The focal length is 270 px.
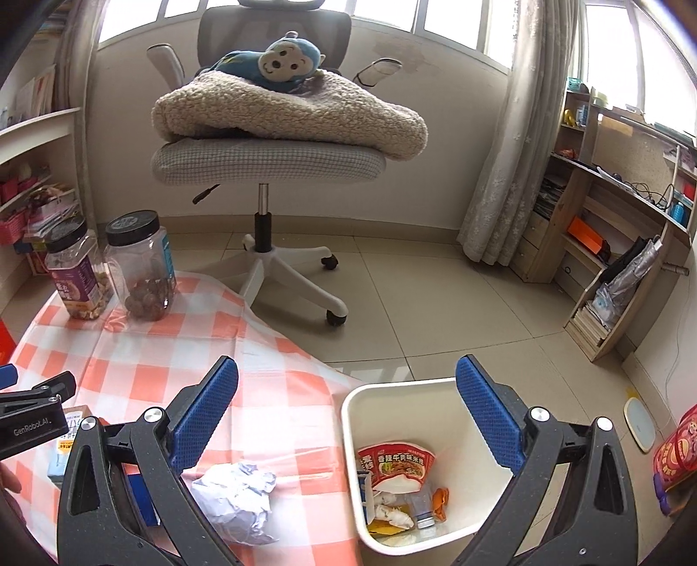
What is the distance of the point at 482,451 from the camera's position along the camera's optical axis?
1.023 feet

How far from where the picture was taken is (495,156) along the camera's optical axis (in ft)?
3.262

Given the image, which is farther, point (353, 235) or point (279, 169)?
point (353, 235)

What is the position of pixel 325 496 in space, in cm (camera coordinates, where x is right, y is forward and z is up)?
(-2.3, 20.9, -21.4)

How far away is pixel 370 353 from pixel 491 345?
1.453ft

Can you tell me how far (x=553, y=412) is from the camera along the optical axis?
58.3cm

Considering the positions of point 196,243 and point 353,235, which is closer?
point 196,243

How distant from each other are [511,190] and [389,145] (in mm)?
864

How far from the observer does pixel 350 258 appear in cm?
114.0

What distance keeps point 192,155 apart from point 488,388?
46.6cm

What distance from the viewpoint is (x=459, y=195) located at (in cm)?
131.1

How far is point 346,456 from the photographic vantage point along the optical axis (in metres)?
0.249

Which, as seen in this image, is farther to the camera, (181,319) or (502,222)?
(502,222)

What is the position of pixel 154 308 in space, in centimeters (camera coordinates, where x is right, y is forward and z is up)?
(-31.2, 35.0, -3.8)

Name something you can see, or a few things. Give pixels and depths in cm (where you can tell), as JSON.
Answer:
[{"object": "white bin", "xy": [436, 389], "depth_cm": 35.4}, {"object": "office chair", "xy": [267, 161], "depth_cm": 38.4}, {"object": "red noodle cup", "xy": [394, 461], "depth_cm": 39.1}, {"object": "desk", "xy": [610, 209]}, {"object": "crumpled white paper ball", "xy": [237, 500], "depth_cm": 14.4}]

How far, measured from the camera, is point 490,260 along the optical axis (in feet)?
3.971

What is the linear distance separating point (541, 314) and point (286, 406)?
121.8 centimetres

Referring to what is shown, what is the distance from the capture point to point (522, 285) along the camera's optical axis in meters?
1.218
